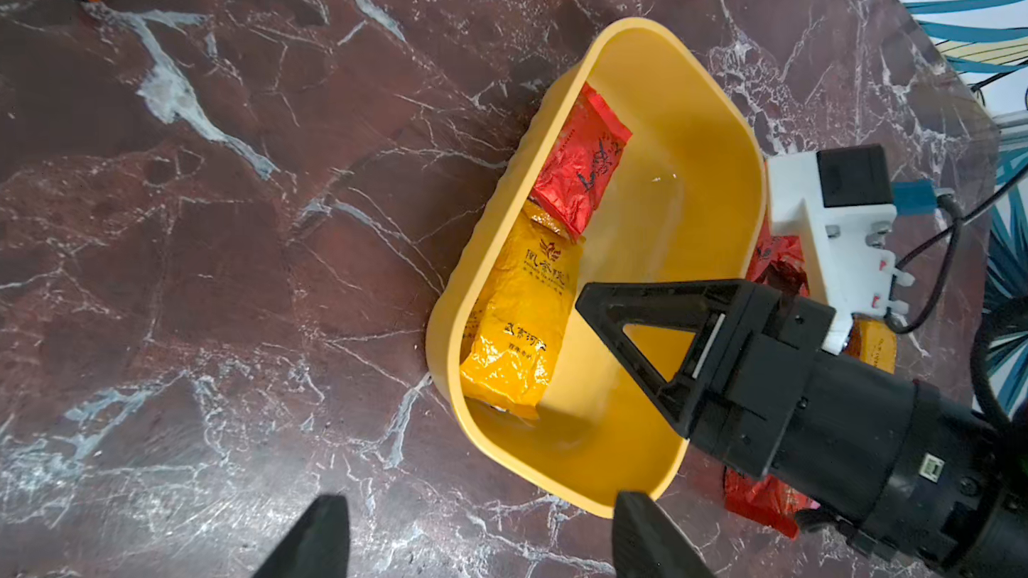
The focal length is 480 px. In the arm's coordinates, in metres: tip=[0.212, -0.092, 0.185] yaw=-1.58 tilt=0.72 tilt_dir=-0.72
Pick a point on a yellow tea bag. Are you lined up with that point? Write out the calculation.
Yellow tea bag: pixel (516, 322)
Going straight down, the gripper lands at: (312, 364)
Gap right in the image ≈ 0.095 m
Gap up in the image ≈ 0.019 m
Image right, in the arm's axes = (cos(yaw), sin(yaw)) = (cos(-1.58), sin(-1.58)) = (-0.009, -1.000)
Image up, in the arm's axes = (-sin(yaw), cos(yaw)) = (1.000, -0.009)
Move = gap right * image right + gap up * image up = 0.095 * (-0.009, -1.000) + 0.019 * (1.000, -0.009) = (0.018, -0.095) m
New position = tip + move = (0.212, -0.092) + (0.018, -0.095) = (0.230, -0.187) m
Distance to move = sqrt(0.018^2 + (-0.095)^2) = 0.097 m
Lined up (within 0.02 m)? 0.097 >= 0.02, so no
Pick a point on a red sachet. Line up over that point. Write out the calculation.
Red sachet: pixel (577, 168)
Going straight down, the gripper lands at: (312, 364)
Gap right in the image ≈ 0.142 m
Gap up in the image ≈ 0.100 m
Image right, in the arm's axes = (cos(yaw), sin(yaw)) = (cos(-1.58), sin(-1.58)) = (-0.009, -1.000)
Image up, in the arm's axes = (-sin(yaw), cos(yaw)) = (1.000, -0.009)
Move = gap right * image right + gap up * image up = 0.142 * (-0.009, -1.000) + 0.100 * (1.000, -0.009) = (0.099, -0.143) m
New position = tip + move = (0.212, -0.092) + (0.099, -0.143) = (0.311, -0.235) m
Distance to move = sqrt(0.099^2 + (-0.143)^2) = 0.174 m
Lined up to begin with (within 0.02 m)? 0.174 >= 0.02, so no
